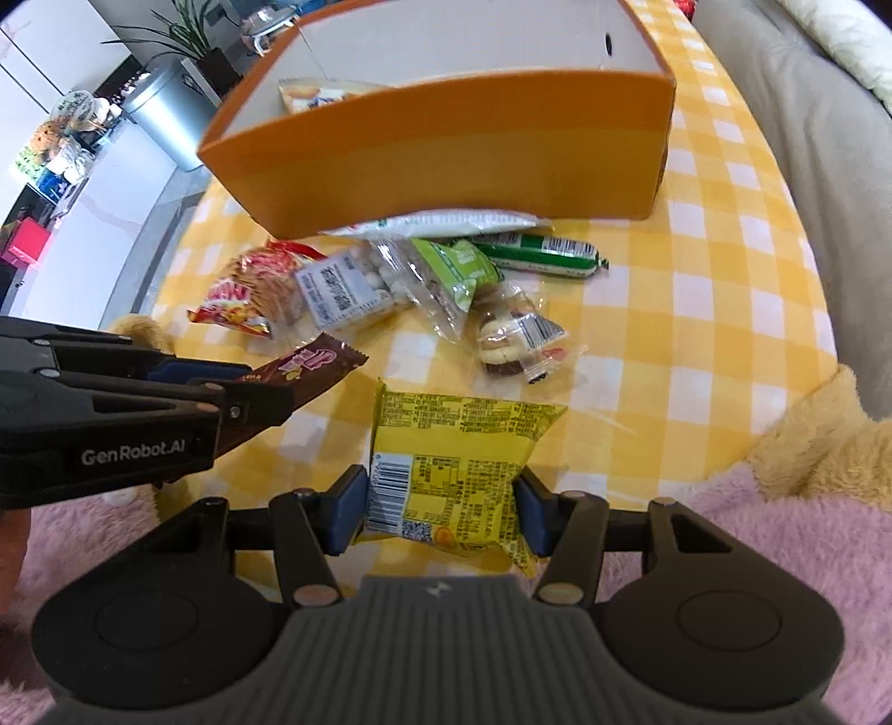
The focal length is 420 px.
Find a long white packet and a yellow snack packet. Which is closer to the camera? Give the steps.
Long white packet: pixel (436, 223), depth ~ 22.3 cm
Yellow snack packet: pixel (457, 463), depth ~ 12.7 cm
Compare the depths: 12.7 < 22.3
Closer to the camera: yellow snack packet
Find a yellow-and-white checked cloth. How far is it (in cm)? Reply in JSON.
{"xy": [696, 312], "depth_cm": 21.4}
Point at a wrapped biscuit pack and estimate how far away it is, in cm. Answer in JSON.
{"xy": [512, 334], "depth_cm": 20.1}
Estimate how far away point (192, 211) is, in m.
1.075
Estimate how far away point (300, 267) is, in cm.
25.9
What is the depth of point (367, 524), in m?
0.128
